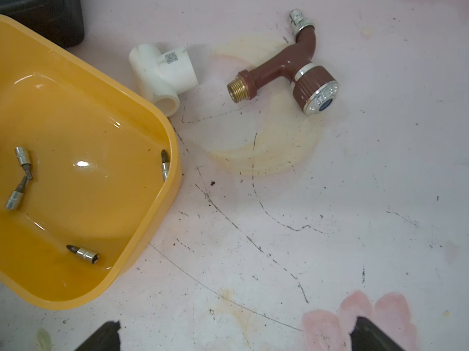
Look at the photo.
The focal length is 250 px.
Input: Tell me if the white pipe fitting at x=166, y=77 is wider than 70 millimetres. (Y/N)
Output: N.
